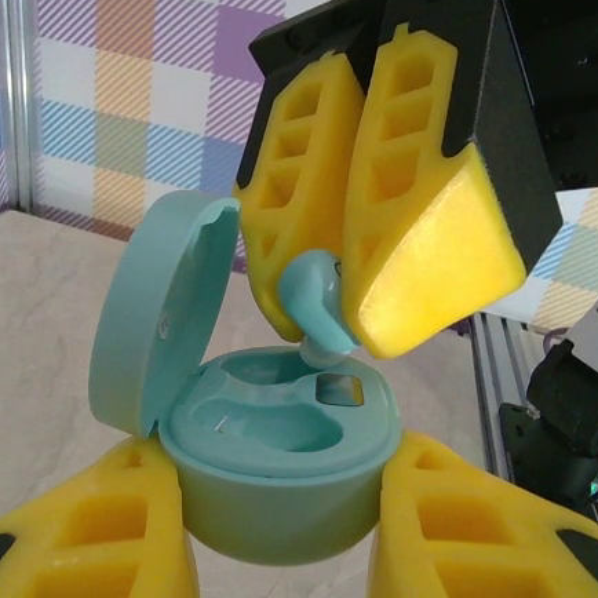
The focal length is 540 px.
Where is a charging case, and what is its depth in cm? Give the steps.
Pixel: (273, 455)
Endpoints: (121, 257), (358, 540)
Apparent size = √((358 - 121)² + (540 - 257)²) = 369 px
Actual size ≈ 5.2 cm
Distance from the camera = focal length × actual size / apparent size = 540 × 5.2 / 369 = 7.6 cm
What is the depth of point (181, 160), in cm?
81.5
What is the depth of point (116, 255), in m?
0.767
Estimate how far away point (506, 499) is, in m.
0.068
